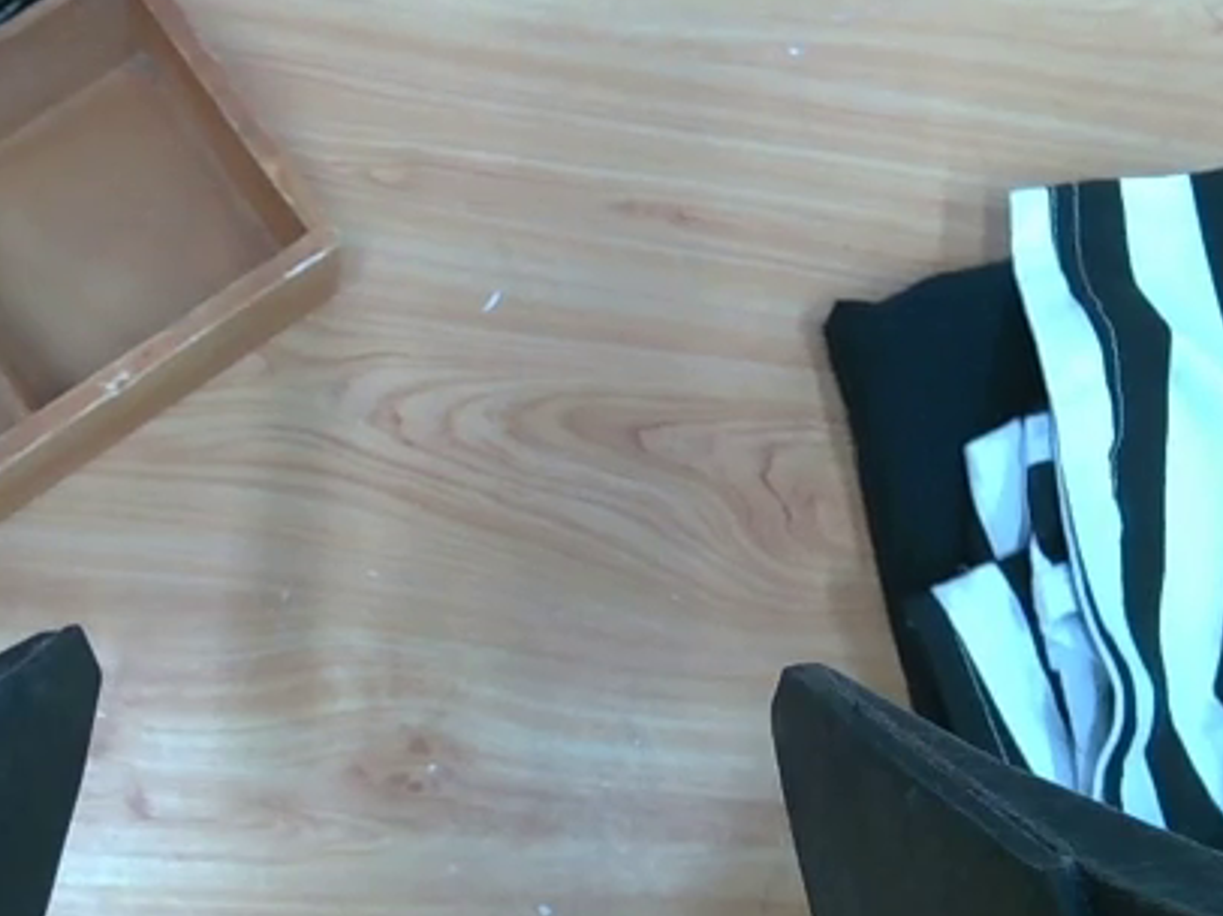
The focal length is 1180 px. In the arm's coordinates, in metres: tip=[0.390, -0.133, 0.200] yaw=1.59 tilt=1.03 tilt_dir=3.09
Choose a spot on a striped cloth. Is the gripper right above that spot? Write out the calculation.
Striped cloth: pixel (1164, 643)
Where the gripper would land: (355, 696)
Gap right in the picture ≈ 0.220 m
Gap up in the picture ≈ 0.020 m
Picture right, in the arm's axes = (cos(yaw), sin(yaw)) = (cos(1.59), sin(1.59)) = (-0.019, 1.000)
Picture up, in the arm's axes = (-sin(yaw), cos(yaw)) = (-1.000, -0.019)
Move = gap right · picture right + gap up · picture up = 0.220 · (-0.019, 1.000) + 0.020 · (-1.000, -0.019) = (-0.024, 0.220) m
Goal = tip + move = (0.390, -0.133) + (-0.024, 0.220) = (0.366, 0.087) m
Distance to move = √((-0.024)² + 0.220²) = 0.221 m
Lined up (within 0.02 m)? 0.221 ≥ 0.02, so no
